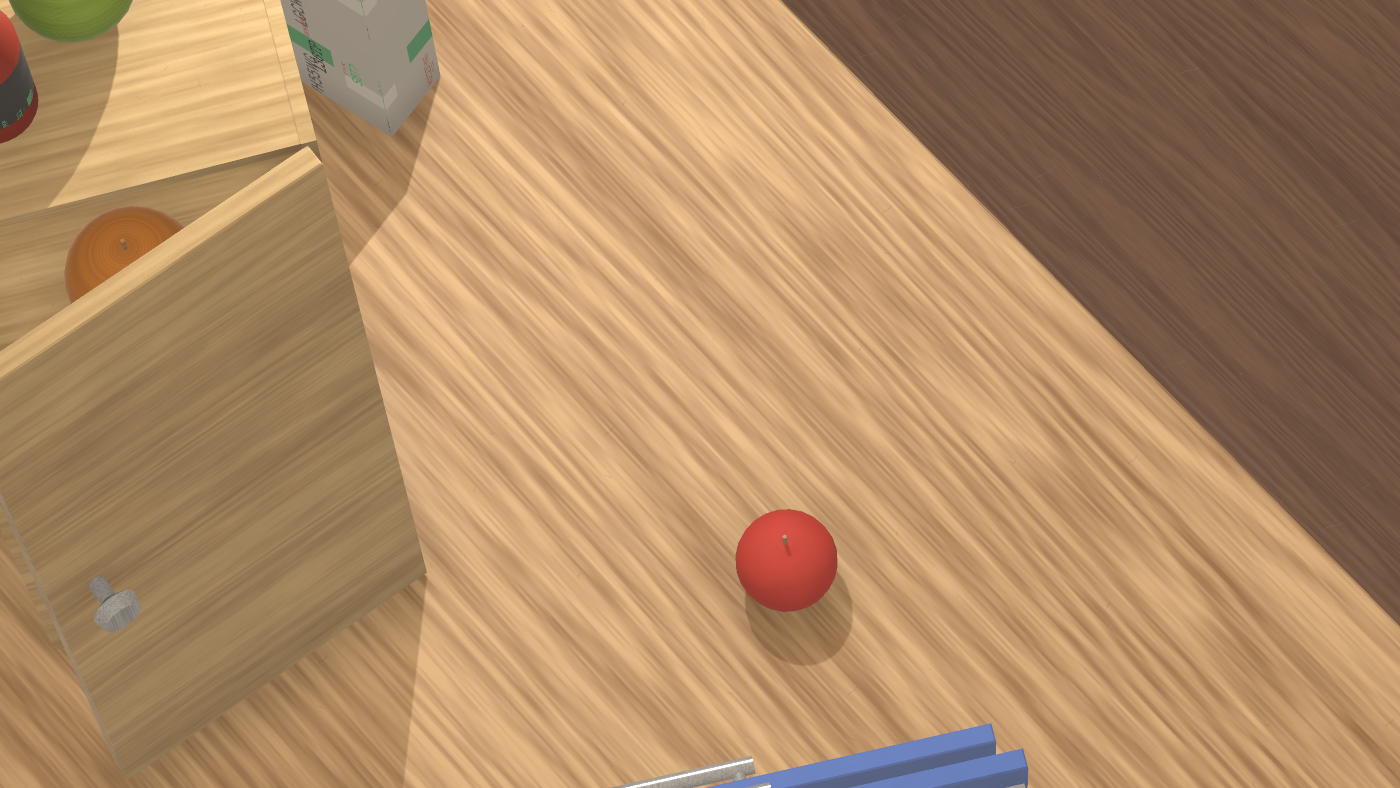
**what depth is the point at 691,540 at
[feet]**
10.7

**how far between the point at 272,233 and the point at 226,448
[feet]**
0.7

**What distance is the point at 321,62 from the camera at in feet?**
10.9

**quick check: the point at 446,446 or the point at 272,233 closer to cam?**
point at 272,233

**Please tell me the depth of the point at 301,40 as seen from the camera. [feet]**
10.9

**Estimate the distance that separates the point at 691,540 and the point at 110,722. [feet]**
1.3

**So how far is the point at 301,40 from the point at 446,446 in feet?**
0.9

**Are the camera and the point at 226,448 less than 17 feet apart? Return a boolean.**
True

